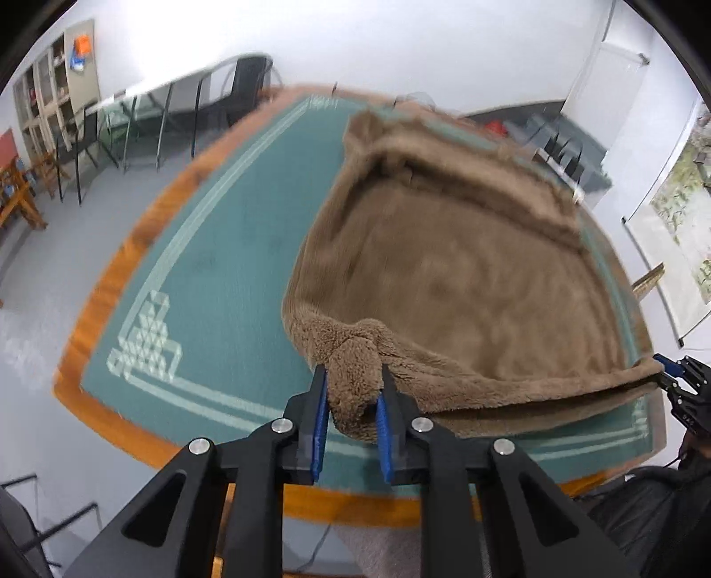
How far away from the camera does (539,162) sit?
2.024ft

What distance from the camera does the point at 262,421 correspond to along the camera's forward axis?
0.565ft

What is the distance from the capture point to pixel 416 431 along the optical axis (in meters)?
0.07

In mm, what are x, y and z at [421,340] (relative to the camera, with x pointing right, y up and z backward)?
(57, -30, -212)

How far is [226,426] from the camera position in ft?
0.54

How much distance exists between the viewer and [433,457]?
2.39 inches

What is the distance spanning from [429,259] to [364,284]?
0.260ft

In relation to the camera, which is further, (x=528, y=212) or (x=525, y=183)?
(x=525, y=183)

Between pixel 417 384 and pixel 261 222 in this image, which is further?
pixel 261 222

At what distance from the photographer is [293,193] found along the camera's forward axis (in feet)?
1.01

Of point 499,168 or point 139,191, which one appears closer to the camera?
point 499,168

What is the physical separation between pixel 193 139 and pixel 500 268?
86.76 inches

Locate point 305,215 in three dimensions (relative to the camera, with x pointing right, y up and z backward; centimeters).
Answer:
(-4.9, 9.7, -28.8)

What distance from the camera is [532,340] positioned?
229mm

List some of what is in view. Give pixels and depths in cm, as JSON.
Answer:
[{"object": "green-topped table", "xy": [231, 249], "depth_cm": 24.9}, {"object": "brown fleece garment", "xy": [467, 276], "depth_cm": 26.0}]

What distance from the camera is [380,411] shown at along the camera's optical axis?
8.8cm

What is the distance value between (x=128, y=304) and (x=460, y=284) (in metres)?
0.33

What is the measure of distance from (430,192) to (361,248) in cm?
15.3
